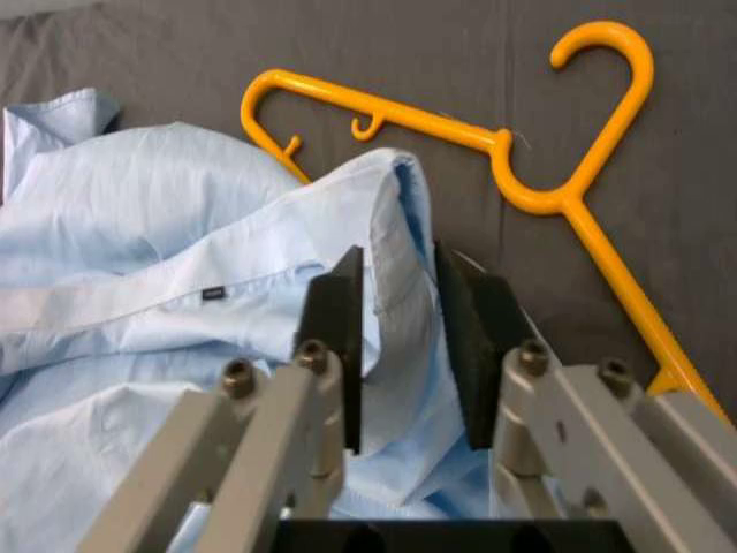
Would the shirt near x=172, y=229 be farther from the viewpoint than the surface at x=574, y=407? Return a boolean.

True

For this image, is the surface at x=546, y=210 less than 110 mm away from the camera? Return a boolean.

False

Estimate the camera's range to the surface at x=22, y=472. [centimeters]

Approx. 21.1 cm.

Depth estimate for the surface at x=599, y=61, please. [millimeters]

Approx. 239 mm.

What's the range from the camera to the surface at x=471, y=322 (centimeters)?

Approx. 10.5 cm.

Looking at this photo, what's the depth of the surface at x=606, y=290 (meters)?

Approx. 0.197 m.

